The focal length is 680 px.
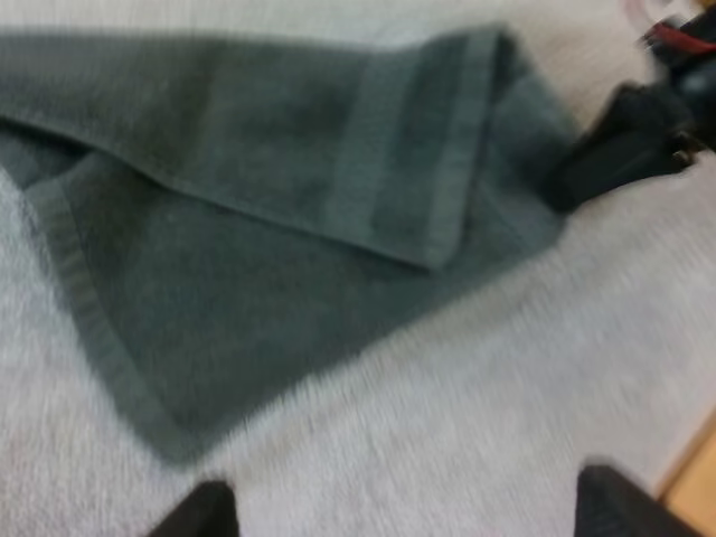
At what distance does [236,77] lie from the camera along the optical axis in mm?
312

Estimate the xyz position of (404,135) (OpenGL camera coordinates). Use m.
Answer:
(0.016, 0.072, -0.337)

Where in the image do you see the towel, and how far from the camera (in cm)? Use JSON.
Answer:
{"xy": [258, 190], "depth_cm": 29.9}

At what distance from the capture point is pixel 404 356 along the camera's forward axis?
0.30 meters

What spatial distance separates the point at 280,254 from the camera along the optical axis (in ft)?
0.97

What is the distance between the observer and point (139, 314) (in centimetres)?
26.7

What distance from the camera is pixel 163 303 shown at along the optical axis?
0.27 metres

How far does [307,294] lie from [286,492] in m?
0.08

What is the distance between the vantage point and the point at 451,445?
0.30 meters

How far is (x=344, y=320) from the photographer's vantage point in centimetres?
29.7

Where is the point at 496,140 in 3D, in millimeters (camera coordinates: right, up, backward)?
(65, 74, -358)

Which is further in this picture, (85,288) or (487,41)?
(487,41)

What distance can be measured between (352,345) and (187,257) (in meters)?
0.08

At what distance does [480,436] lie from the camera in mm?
309

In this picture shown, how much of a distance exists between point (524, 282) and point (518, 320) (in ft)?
0.07

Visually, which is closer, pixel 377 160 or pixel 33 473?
pixel 33 473

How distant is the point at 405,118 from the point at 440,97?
25mm

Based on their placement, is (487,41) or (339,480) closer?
(339,480)
